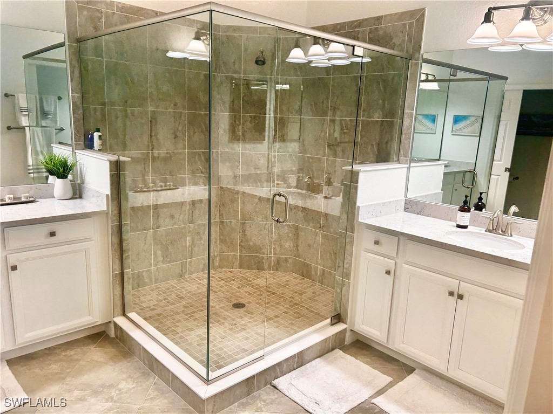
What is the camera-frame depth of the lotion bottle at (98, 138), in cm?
299.5
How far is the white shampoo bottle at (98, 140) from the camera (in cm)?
299.5
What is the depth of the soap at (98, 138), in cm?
299.5
